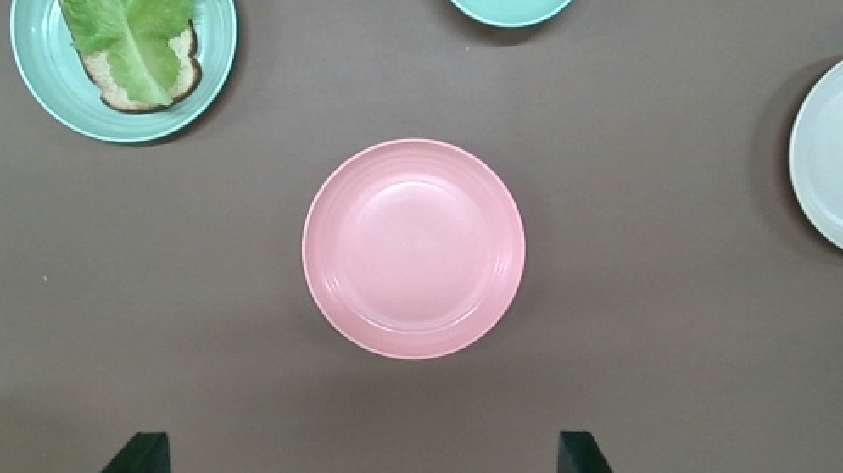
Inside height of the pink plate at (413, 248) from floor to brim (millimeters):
16
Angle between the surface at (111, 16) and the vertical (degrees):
76
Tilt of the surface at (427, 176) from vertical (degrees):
78
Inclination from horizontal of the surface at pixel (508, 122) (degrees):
0
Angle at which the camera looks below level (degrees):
84
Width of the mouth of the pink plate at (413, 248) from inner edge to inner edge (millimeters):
180
